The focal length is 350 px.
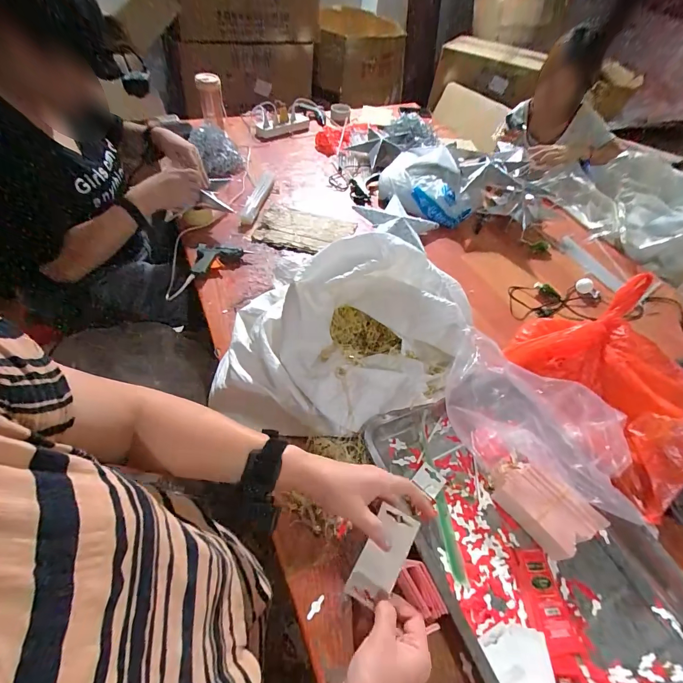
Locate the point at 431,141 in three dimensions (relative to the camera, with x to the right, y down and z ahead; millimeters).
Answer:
(334, -740, 1300)

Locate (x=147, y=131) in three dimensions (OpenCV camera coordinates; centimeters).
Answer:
(-53.3, -57.9, 96.7)

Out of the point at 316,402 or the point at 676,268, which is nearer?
the point at 316,402

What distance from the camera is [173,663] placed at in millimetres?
216

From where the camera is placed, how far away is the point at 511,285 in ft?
2.961

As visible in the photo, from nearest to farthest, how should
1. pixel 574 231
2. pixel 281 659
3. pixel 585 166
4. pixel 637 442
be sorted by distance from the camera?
pixel 281 659 → pixel 637 442 → pixel 574 231 → pixel 585 166

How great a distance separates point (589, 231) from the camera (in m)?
1.052

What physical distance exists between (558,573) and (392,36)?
1.845 meters

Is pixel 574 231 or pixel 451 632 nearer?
pixel 451 632

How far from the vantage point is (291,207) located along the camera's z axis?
1068mm

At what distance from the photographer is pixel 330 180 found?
1.204m

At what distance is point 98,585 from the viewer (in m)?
0.185

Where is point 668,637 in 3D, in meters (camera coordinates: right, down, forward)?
(0.453, 0.410, 0.487)

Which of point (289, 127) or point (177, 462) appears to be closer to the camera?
point (177, 462)

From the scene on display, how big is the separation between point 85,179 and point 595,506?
120.0cm

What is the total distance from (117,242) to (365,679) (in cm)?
87.7

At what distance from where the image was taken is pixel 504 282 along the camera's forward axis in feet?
2.969

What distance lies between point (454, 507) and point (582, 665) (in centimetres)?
22.9

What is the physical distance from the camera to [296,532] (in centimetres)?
52.4

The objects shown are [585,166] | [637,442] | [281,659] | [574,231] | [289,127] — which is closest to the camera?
[281,659]

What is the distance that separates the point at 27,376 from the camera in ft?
0.715

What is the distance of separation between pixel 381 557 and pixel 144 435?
28.0 cm

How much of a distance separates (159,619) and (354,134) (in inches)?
57.60
